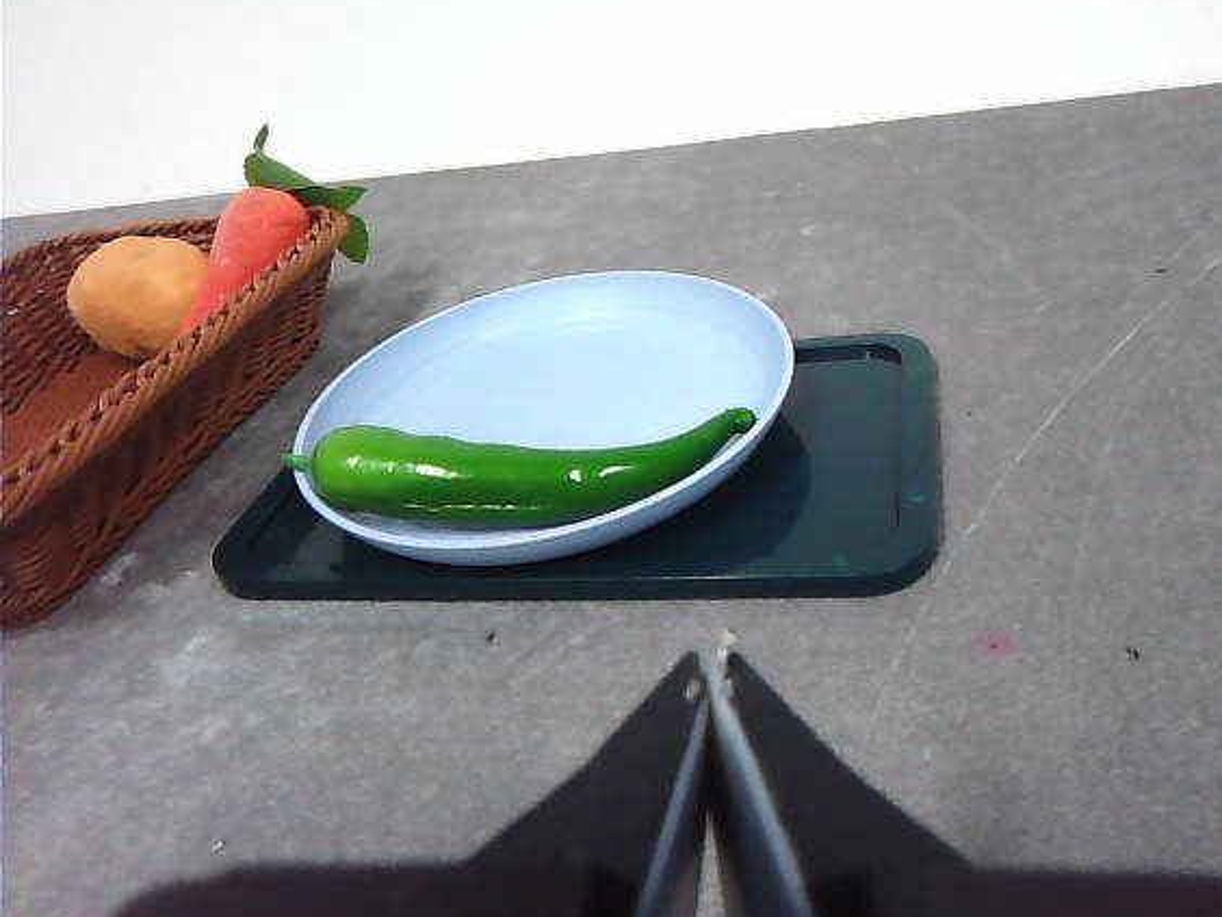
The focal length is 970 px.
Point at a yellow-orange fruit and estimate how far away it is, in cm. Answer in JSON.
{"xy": [135, 293], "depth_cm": 48.0}
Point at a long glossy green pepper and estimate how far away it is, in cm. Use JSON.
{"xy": [510, 471], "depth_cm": 34.2}
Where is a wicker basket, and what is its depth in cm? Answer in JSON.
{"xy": [87, 447], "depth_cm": 34.3}
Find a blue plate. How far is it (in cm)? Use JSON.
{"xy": [562, 341], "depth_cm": 46.2}
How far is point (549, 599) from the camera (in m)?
0.333
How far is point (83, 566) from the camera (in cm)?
37.4
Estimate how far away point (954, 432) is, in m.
0.377
